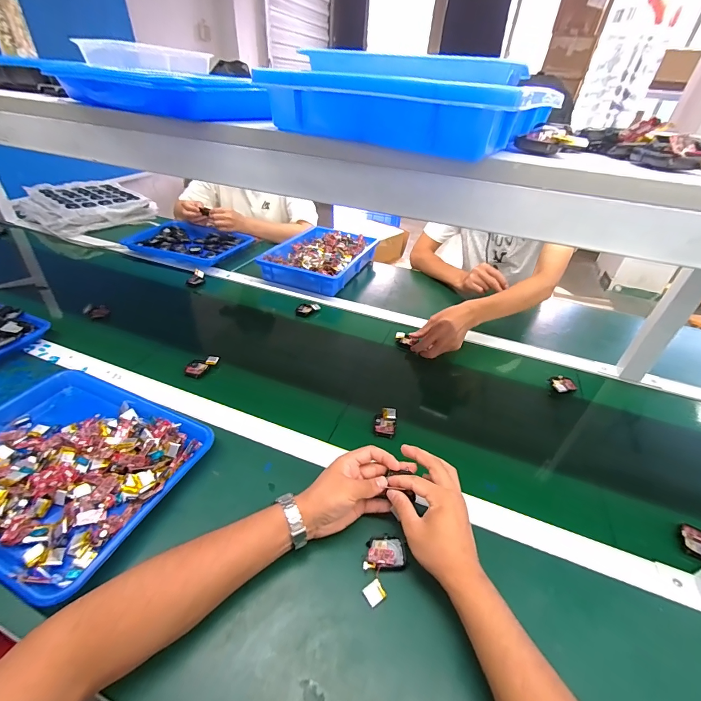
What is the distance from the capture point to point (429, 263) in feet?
3.308

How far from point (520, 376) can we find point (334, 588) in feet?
3.158

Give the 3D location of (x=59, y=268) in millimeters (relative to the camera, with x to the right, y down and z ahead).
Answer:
(-986, -277, 1186)

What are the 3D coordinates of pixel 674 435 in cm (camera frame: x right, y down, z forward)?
(63.7, 16.7, 68.7)

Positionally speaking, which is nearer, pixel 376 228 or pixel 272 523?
pixel 272 523

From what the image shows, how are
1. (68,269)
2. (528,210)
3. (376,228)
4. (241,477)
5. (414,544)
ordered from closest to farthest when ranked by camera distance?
(528,210), (414,544), (241,477), (68,269), (376,228)

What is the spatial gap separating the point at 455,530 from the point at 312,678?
0.196 metres

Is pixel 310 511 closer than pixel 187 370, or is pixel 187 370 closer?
pixel 310 511

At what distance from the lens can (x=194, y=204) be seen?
1.069 metres

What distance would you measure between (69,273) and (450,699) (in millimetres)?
1516

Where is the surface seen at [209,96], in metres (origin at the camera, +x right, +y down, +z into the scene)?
(-0.122, -0.221, 0.304)

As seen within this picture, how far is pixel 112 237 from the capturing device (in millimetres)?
1197

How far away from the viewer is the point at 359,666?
0.344 meters

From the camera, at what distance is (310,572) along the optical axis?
0.404 m

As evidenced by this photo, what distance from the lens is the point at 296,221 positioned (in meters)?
1.182

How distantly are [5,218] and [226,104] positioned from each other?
127.5cm

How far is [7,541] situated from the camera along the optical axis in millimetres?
396

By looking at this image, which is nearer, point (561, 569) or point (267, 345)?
point (561, 569)

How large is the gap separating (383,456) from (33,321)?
0.722 meters

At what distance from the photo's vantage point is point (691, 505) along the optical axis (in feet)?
2.179

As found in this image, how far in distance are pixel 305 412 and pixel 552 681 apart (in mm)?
587

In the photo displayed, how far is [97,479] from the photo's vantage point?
1.482 feet

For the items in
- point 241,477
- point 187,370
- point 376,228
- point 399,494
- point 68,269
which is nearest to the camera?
point 399,494
